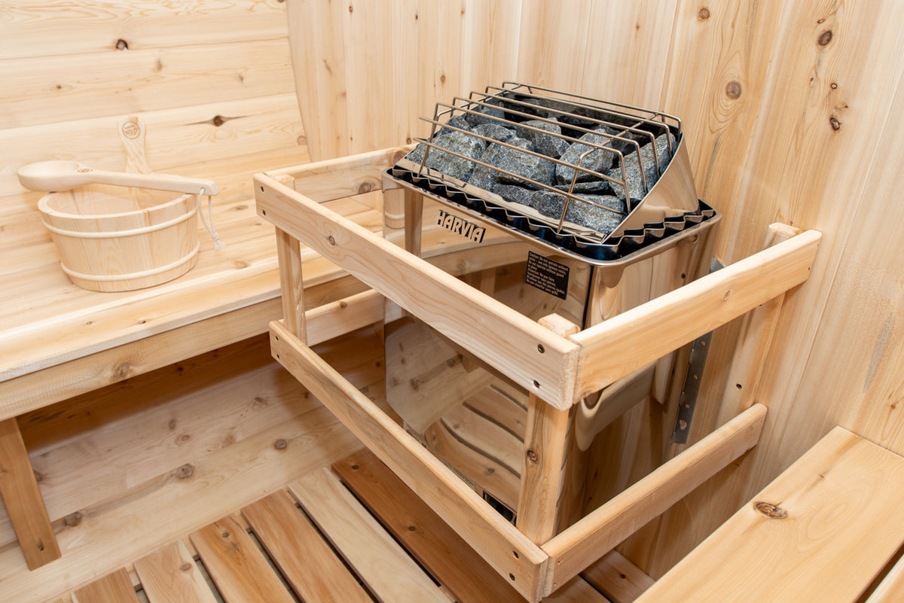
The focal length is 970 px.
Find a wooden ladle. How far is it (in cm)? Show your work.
Position in the image: (90, 175)
Opposite edges: (18, 173), (218, 190)
Apparent size = √((218 − 18)² + (190 − 173)²) = 201 px
True size ≈ 37.4 cm
Distance = focal length × true size ÷ apparent size = 970 × 37.4 ÷ 201 = 180.5 cm
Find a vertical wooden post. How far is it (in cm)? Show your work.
Position in the image: (544, 457)
Opposite edges: (535, 542), (559, 316)
Apparent size = √((559 − 535)² + (542 − 316)²) = 227 px
True size ≈ 27.3 cm
Distance = focal length × true size ÷ apparent size = 970 × 27.3 ÷ 227 = 116.7 cm
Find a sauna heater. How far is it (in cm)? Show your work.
Position in the image: (535, 255)
Opposite edges: (448, 465), (600, 100)
Apparent size = √((600 − 448)² + (465 − 100)²) = 395 px
True size ≈ 55.6 cm
Distance = focal length × true size ÷ apparent size = 970 × 55.6 ÷ 395 = 136.5 cm
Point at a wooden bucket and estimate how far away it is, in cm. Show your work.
Position in the image: (121, 235)
Opposite edges: (45, 226), (199, 244)
Apparent size = √((199 − 45)² + (244 − 226)²) = 155 px
True size ≈ 27.8 cm
Distance = focal length × true size ÷ apparent size = 970 × 27.8 ÷ 155 = 174.0 cm
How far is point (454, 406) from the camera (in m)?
1.47
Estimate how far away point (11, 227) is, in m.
1.96
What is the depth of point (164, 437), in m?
2.14
